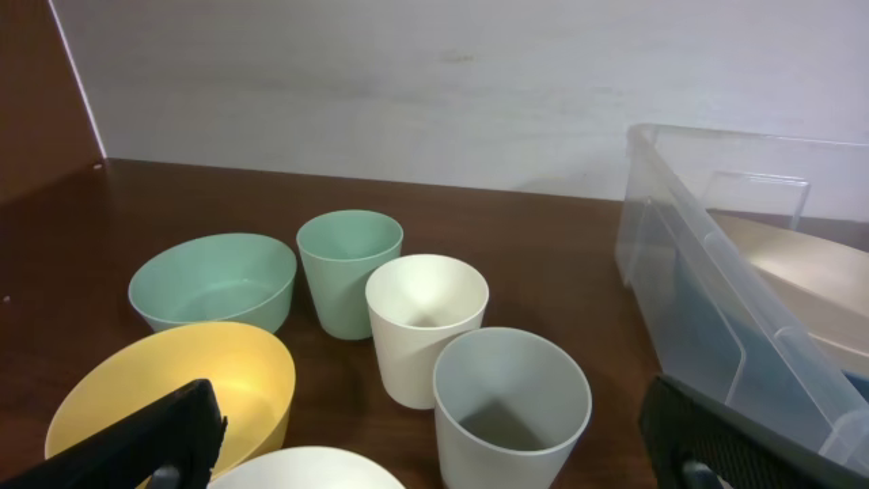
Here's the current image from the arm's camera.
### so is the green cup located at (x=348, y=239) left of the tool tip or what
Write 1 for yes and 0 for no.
1

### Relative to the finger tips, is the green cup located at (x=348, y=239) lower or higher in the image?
The green cup located at (x=348, y=239) is higher in the image.

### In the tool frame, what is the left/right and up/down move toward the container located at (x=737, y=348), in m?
It's 0.151m right and 0.069m down in the gripper's frame.

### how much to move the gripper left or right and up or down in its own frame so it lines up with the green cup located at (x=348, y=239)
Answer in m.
Go 0.074m left and 0.087m down.

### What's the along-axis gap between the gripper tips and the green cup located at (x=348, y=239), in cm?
26.5cm more.

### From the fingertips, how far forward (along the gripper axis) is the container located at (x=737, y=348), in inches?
Roughly 4.0in.

